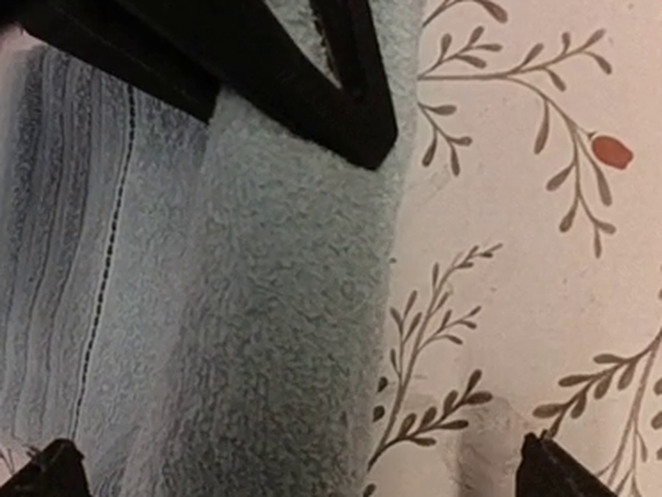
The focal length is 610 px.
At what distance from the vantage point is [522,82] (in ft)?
0.478

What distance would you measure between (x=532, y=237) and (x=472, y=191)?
0.019 metres

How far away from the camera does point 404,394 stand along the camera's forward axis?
14.6cm

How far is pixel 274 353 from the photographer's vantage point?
11.3 cm

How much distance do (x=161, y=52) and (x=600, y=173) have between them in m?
0.103

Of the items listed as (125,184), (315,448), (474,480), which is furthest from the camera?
(125,184)

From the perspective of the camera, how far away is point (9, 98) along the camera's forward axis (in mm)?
230

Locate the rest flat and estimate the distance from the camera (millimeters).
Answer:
(73,232), 198 millimeters

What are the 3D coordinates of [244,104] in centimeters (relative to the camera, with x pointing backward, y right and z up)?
(-12.0, -1.8, 2.9)

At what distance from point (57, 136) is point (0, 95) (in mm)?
58

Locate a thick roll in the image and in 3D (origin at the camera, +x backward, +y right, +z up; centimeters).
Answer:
(271, 357), at (-11.3, -1.1, -2.0)

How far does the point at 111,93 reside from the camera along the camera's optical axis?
19.9cm

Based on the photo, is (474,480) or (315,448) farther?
(474,480)

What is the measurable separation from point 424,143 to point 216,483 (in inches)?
3.83

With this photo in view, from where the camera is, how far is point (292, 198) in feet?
0.395

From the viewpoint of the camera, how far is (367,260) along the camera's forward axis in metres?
0.130

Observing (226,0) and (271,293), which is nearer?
(226,0)

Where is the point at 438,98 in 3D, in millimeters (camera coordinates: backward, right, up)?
(-155, 29, 39)

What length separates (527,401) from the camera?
133 millimetres
